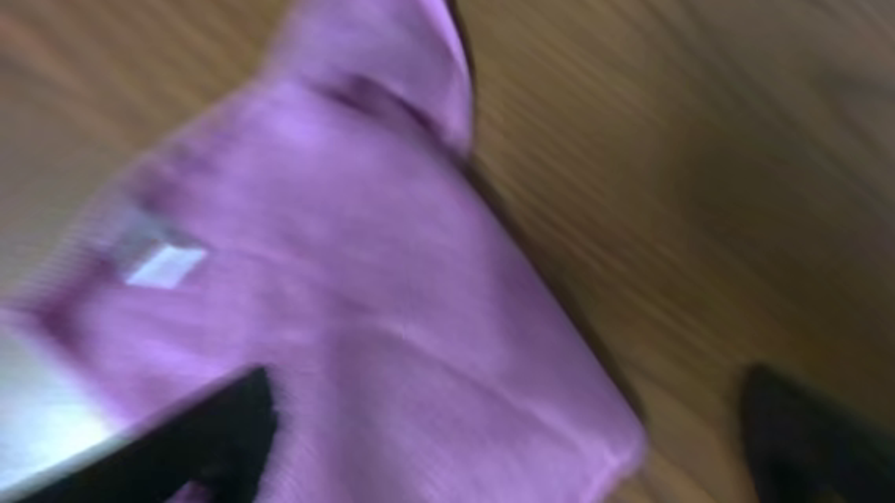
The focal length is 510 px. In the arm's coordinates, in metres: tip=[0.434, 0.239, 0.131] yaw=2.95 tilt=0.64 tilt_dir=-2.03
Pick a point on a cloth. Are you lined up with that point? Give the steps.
Cloth: at (365, 288)
Where the gripper would land if lowered straight down: (439, 353)
Gap right in the image ≈ -0.033 m
Gap up in the image ≈ 0.028 m
Image right, in the arm's axes = (cos(yaw), sin(yaw)) = (cos(2.95), sin(2.95)) = (-0.982, 0.190)
Image up, in the arm's axes = (-sin(yaw), cos(yaw)) = (-0.190, -0.982)
Move = gap right × image right + gap up × image up = -0.033 × (-0.982, 0.190) + 0.028 × (-0.190, -0.982) = (0.027, -0.034) m
Target = tip + move = (0.434, 0.239) + (0.027, -0.034) = (0.461, 0.205) m
Distance to move = √(0.027² + (-0.034)²) = 0.043 m
Lined up (within 0.02 m)? 0.043 ≥ 0.02, so no
